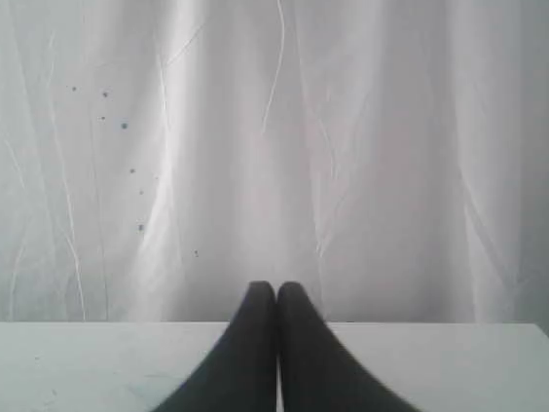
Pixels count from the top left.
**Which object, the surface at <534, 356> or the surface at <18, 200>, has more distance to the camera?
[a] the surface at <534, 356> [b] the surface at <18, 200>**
b

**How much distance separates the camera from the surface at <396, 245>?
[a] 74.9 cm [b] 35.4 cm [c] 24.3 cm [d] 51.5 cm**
a

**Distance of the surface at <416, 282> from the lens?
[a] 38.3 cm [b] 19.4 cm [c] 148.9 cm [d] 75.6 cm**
d

